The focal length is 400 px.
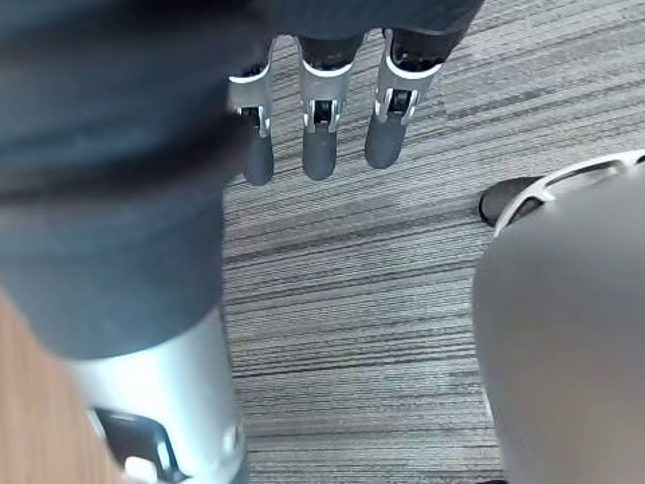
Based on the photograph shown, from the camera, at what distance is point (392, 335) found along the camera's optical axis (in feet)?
1.996

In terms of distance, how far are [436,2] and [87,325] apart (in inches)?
2.86

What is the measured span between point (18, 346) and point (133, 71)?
2.908 ft

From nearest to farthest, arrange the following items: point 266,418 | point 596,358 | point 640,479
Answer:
point 640,479 < point 596,358 < point 266,418

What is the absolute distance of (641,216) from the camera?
164 millimetres

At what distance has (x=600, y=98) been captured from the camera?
577 millimetres

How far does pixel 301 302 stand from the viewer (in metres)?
0.647

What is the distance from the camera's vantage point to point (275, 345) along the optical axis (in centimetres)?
65.1

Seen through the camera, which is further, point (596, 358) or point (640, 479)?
point (596, 358)

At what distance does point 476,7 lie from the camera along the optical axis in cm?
8.2

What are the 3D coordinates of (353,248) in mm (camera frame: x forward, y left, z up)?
(634, -45, -11)

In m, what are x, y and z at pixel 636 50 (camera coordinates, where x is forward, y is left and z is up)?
(0.573, -0.388, 0.237)

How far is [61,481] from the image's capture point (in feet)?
2.134

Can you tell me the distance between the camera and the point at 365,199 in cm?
63.8

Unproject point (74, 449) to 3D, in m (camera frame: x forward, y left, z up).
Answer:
(0.652, 0.436, -0.366)

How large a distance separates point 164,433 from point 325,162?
158mm

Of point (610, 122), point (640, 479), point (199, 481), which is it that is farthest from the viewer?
point (610, 122)

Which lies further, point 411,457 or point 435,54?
point 411,457

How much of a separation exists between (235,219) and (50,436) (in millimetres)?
518

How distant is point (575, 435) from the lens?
149mm

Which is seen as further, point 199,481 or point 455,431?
point 455,431

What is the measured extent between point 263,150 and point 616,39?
1.995ft

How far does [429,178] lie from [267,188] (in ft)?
0.827
